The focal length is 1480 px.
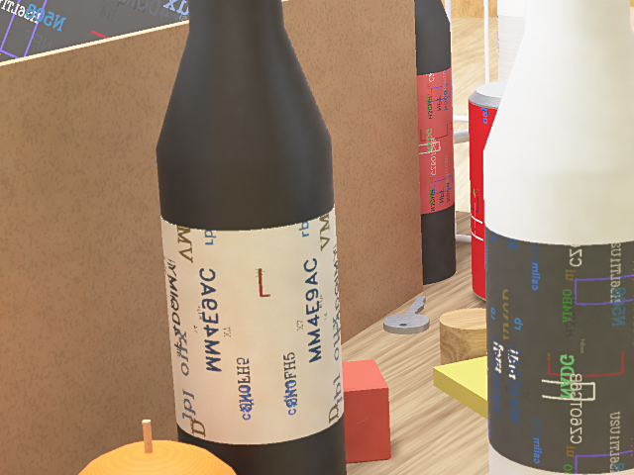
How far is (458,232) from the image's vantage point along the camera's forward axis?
35.92 inches

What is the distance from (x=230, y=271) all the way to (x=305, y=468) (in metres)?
0.076

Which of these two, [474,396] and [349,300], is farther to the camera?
[349,300]

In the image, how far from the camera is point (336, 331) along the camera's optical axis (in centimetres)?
51.5

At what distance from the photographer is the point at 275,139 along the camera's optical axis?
0.481 metres

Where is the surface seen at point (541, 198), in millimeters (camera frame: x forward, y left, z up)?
(449, -68, 12)

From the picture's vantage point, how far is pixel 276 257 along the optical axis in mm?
488

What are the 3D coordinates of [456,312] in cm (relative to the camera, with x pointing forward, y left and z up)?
(69.1, -6.5, -3.5)

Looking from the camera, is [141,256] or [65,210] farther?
[141,256]

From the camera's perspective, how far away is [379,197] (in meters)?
0.742

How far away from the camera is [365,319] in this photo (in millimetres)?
739

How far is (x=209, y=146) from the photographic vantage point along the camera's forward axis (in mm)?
480

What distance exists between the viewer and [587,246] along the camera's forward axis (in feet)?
1.470

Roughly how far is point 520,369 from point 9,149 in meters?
0.184

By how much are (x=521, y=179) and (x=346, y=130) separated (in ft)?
0.852

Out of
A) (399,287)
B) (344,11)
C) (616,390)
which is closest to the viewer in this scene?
(616,390)

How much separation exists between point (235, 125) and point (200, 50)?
0.092 feet
